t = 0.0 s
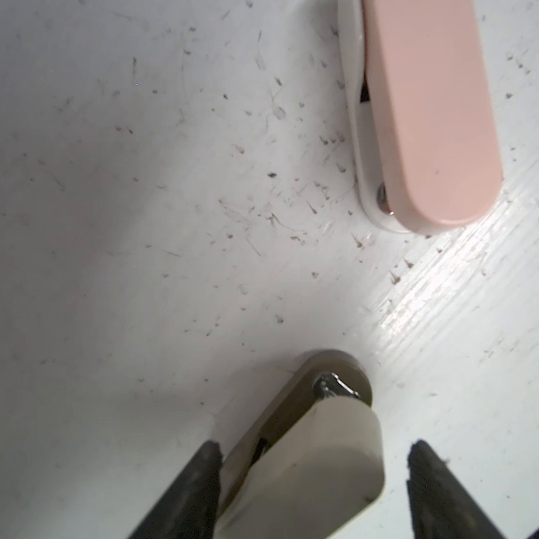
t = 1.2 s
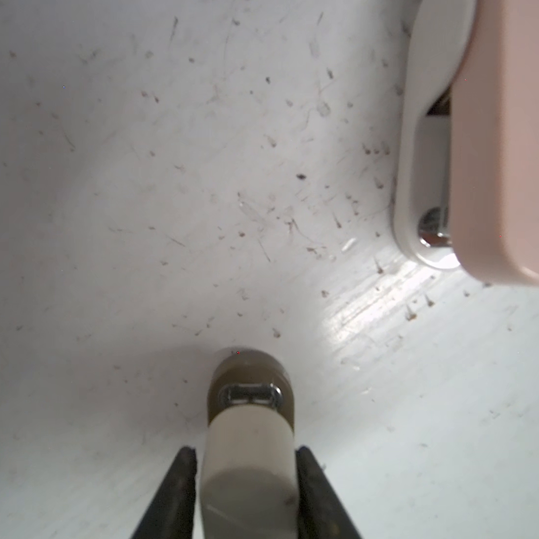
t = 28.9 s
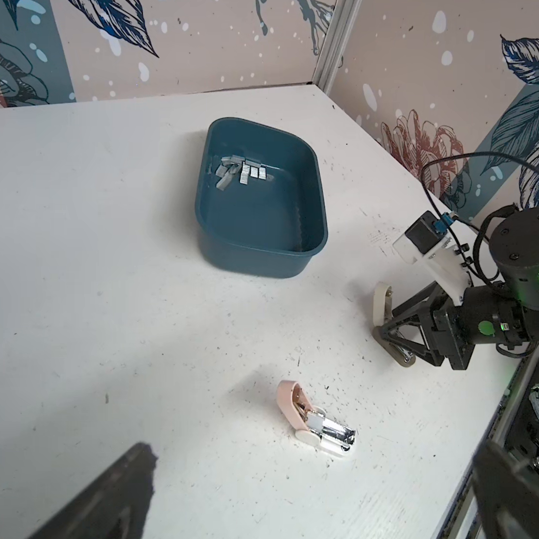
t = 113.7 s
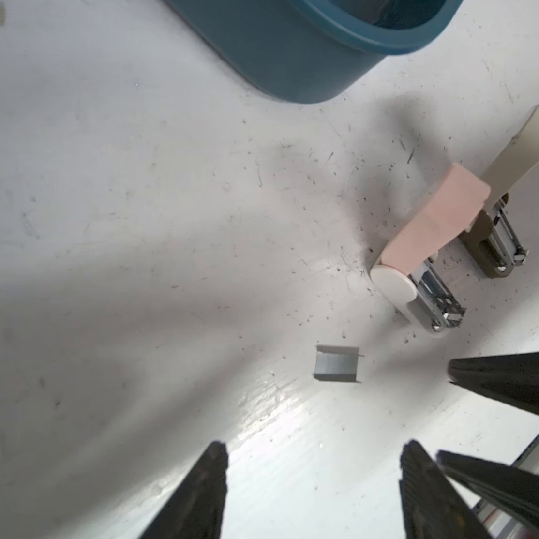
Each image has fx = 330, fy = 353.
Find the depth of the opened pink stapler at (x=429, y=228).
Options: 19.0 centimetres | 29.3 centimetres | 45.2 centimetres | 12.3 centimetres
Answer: 12.3 centimetres
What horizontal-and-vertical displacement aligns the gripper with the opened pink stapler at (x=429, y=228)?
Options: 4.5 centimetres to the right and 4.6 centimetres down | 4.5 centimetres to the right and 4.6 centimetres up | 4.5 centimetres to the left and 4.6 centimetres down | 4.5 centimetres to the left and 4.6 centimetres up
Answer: 4.5 centimetres to the right and 4.6 centimetres up
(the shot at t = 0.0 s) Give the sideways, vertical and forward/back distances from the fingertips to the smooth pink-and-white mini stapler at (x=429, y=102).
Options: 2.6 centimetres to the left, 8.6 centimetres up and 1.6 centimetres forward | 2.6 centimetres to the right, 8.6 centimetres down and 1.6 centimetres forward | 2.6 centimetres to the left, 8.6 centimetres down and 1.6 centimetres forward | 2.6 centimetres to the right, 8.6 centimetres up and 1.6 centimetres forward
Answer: 2.6 centimetres to the right, 8.6 centimetres up and 1.6 centimetres forward
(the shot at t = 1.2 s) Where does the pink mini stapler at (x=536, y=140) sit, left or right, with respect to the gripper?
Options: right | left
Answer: right
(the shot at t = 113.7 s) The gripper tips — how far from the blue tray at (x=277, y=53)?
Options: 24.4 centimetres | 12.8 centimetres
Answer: 12.8 centimetres
